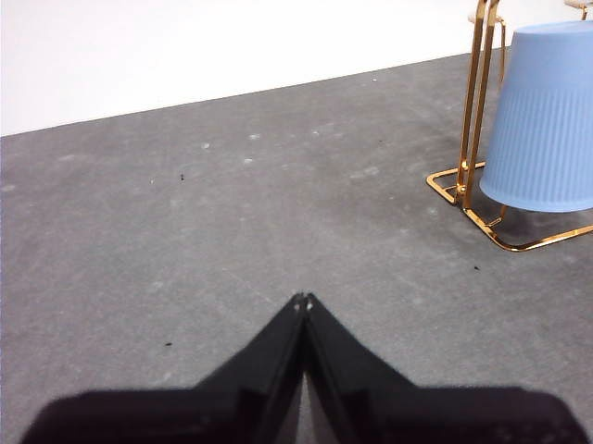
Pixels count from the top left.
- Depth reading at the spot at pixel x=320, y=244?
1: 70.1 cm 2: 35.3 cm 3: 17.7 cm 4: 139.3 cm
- 2
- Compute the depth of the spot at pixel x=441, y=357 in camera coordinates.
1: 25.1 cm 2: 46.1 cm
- 1
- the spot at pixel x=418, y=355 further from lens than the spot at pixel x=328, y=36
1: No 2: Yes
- 1
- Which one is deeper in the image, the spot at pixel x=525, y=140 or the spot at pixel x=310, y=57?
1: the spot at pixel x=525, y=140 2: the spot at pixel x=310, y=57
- 2
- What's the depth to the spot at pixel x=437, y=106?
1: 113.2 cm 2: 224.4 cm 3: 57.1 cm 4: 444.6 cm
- 3
